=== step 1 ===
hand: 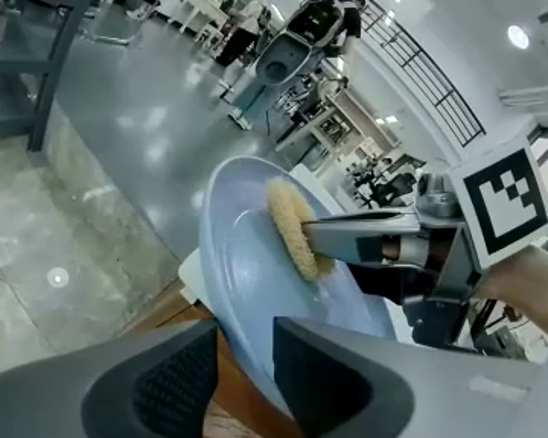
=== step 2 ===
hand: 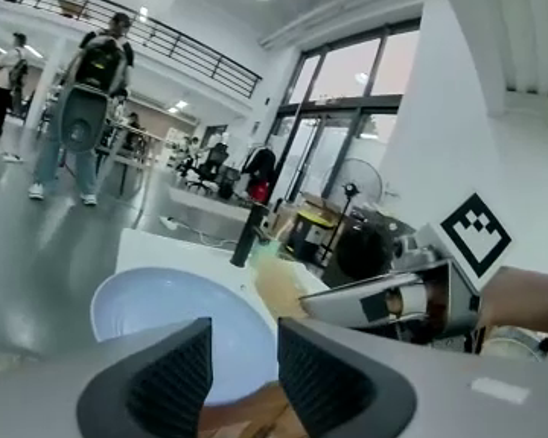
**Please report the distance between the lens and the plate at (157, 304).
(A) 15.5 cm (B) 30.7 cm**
B

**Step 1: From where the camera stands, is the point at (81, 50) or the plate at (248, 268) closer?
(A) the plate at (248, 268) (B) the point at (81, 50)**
A

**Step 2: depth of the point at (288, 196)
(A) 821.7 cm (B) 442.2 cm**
B

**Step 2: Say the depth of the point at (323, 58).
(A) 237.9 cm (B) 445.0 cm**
B

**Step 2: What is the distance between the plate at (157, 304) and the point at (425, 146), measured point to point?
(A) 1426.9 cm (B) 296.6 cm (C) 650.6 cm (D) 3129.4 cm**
B

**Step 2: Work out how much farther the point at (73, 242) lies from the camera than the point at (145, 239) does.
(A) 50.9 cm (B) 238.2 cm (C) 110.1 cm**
A

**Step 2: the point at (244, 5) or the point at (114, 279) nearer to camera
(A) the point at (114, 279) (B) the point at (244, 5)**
A

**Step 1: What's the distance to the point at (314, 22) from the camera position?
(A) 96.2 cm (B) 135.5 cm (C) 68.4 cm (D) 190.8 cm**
B

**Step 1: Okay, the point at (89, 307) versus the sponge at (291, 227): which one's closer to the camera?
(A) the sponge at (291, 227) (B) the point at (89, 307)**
A

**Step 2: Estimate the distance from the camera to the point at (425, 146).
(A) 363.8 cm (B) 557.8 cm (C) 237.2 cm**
C

